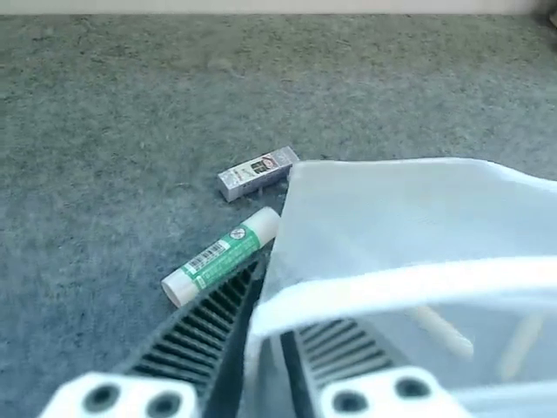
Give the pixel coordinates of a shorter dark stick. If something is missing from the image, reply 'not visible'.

not visible

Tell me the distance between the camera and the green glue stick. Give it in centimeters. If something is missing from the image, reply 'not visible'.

about 23.0 cm

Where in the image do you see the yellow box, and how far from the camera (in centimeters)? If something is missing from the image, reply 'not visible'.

not visible

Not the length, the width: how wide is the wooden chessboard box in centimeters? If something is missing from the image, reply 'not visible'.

not visible

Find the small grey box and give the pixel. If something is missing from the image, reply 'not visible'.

column 258, row 172

